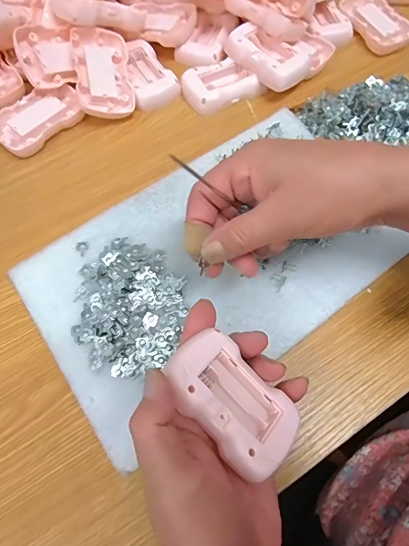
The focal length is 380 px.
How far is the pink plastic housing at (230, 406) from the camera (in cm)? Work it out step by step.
Endpoints: (178, 347), (285, 458)
True span: about 9.4 cm
Span in pixels = sqrt((285 - 178)^2 + (458 - 347)^2) = 154 px
Distance = focal length * true span / span in pixels = 380 * 9.4 / 154 = 23.2 cm
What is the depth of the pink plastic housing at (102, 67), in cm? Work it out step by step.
Endpoints: (97, 27), (108, 118)
True span: about 8.9 cm
Span in pixels = sqrt((108 - 97)^2 + (118 - 27)^2) = 92 px
Distance = focal length * true span / span in pixels = 380 * 8.9 / 92 = 36.8 cm
